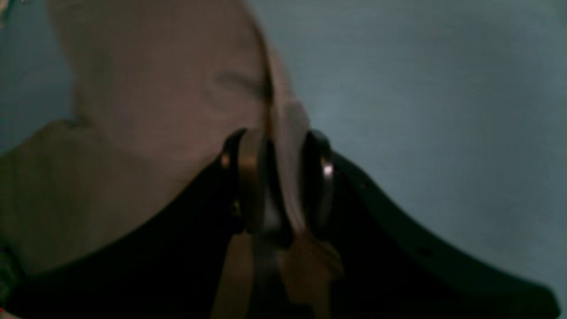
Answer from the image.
Q: the depth at the spot at pixel (453, 262)?
A: 5.1 cm.
Q: Check whether the distance from the camera to the spot at pixel (450, 273) exceeds 2.4 cm. Yes or no?
A: Yes.
Q: Please tell me the depth of the spot at pixel (451, 278) as seen from the camera.
A: 4.7 cm.
Q: Measure how much further back the spot at pixel (312, 79) is relative to the spot at pixel (458, 257).
A: 5.5 cm.
Q: Along the viewing direction, how far away is the spot at pixel (446, 280)?
A: 4.7 cm.
Q: Give me the range from the camera to the spot at pixel (403, 222).
A: 6.3 cm.
